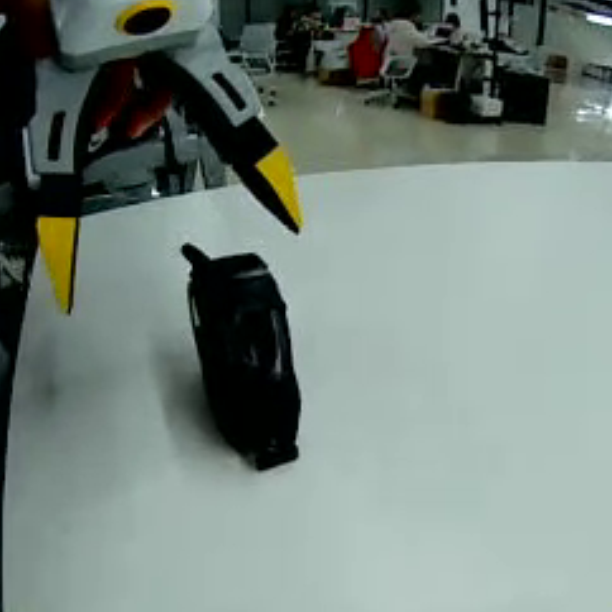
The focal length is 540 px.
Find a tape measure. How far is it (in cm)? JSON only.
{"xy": [244, 357], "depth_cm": 25.9}
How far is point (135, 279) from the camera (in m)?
0.43
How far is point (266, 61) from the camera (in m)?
4.79
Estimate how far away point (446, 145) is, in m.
3.47
